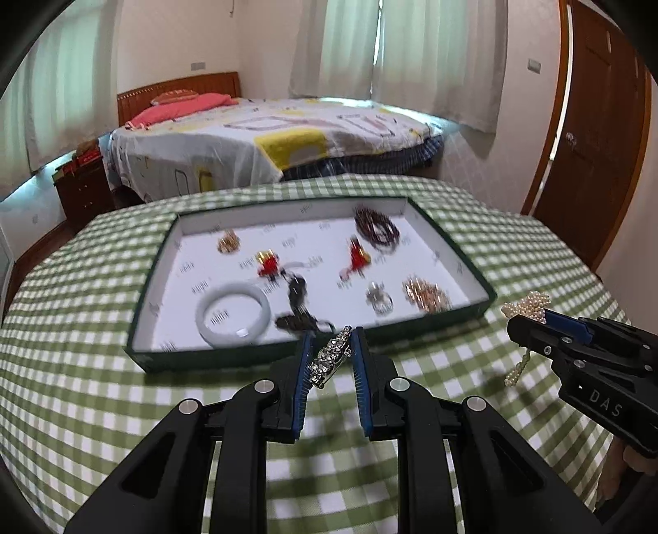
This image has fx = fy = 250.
> How far back from the lens is pixel <382, 489>?
116 mm
> Which has more distance from the camera: pixel <367, 357> or pixel <348, 289>?
Pixel <348, 289>
> Given 90 mm, is pixel <466, 318> nearer the camera than that? True or false?
False
> Measure how far pixel <179, 156> and pixel <348, 289> are from each other.
753 mm
> Pixel <380, 68>: how much farther than pixel <179, 156>?
656 mm
> Depth to pixel <210, 199>, please.
392 mm
> what is distance between pixel <466, 318> and pixel <367, 357>
170 mm
